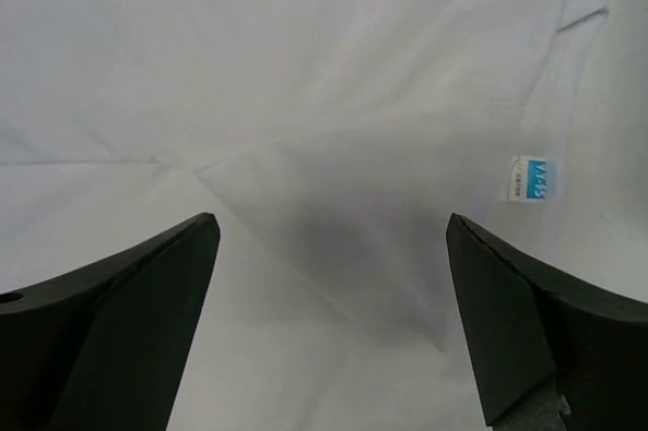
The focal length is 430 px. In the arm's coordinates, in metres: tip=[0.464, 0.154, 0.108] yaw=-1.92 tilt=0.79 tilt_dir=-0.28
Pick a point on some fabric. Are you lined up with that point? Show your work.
Fabric: pixel (336, 100)
Going straight down, the gripper lands at: (351, 191)
Offset right in the picture ~ -0.008 m
Offset up in the picture ~ 0.049 m
Picture right, in the arm's axes = (cos(yaw), sin(yaw)) = (cos(-1.92), sin(-1.92)) = (-0.342, -0.940)
Picture up, in the arm's axes = (-sin(yaw), cos(yaw)) = (0.940, -0.342)
Move = offset right * picture right + offset up * picture up = -0.008 * (-0.342, -0.940) + 0.049 * (0.940, -0.342) = (0.049, -0.009) m
Target = tip + move = (0.464, 0.154) + (0.049, -0.009) = (0.513, 0.145) m
Distance to move = sqrt(0.049**2 + (-0.009)**2) = 0.050 m
Lined up (within 0.02 m)? 0.050 >= 0.02, so no
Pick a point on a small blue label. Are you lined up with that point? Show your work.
Small blue label: pixel (535, 166)
Going straight down, the gripper lands at: (351, 191)
Offset right in the picture ~ 0.100 m
Offset up in the picture ~ 0.014 m
Picture right, in the arm's axes = (cos(yaw), sin(yaw)) = (cos(-1.92), sin(-1.92)) = (-0.342, -0.940)
Picture up, in the arm's axes = (-sin(yaw), cos(yaw)) = (0.940, -0.342)
Move = offset right * picture right + offset up * picture up = 0.100 * (-0.342, -0.940) + 0.014 * (0.940, -0.342) = (-0.021, -0.099) m
Target = tip + move = (0.464, 0.154) + (-0.021, -0.099) = (0.443, 0.055) m
Distance to move = sqrt((-0.021)**2 + (-0.099)**2) = 0.101 m
Lined up (within 0.02 m)? 0.101 >= 0.02, so no
